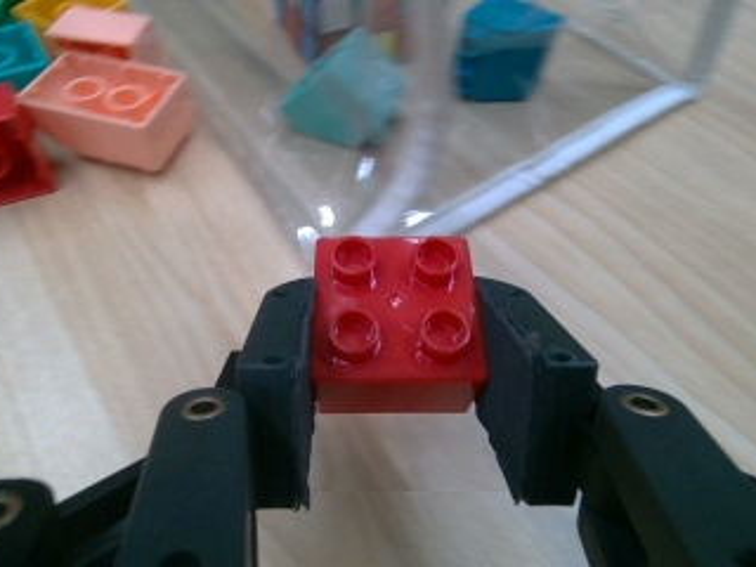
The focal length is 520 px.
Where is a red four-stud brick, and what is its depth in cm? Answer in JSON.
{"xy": [395, 322], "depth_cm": 9.4}
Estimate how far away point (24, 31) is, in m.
0.194
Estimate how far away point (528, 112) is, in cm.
21.7
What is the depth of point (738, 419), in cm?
14.3
